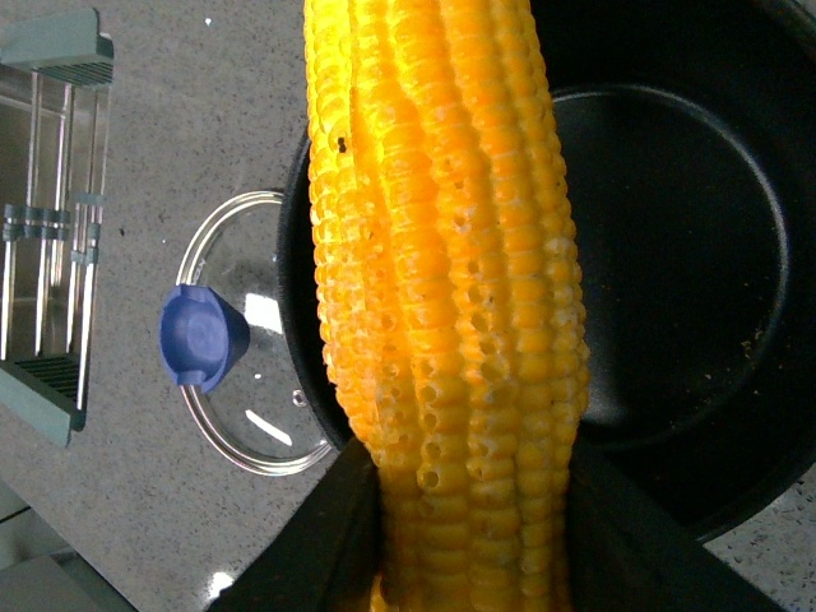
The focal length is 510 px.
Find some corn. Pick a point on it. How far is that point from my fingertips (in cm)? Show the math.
Where the fingertips would meet: at (448, 426), depth ≈ 10.0 cm
Corn: at (451, 313), depth ≈ 7.8 cm
Ahead = object depth − fingertip depth = 7.8 − 10.0 = -2.2 cm
Right of the fingertips ≈ -0.1 cm
Down from the fingertips ≈ -2.2 cm
Total distance = √(ahead² + right² + down²) = √((-2.2)² + (-0.1)² + (-2.2)²) = 3.1 cm
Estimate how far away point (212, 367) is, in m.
0.26
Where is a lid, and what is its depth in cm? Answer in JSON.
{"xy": [256, 417], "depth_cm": 31.6}
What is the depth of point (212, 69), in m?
0.33
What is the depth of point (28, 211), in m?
0.52
